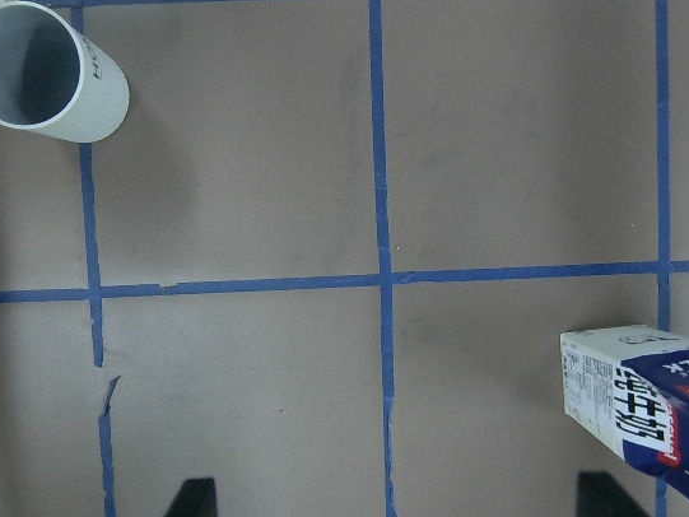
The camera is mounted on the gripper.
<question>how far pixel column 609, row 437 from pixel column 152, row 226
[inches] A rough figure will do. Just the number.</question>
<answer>15</answer>
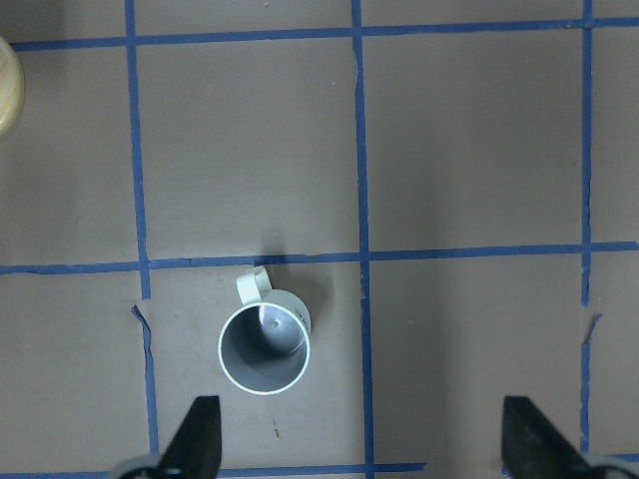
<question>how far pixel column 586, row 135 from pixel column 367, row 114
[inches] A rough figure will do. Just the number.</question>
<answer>9</answer>
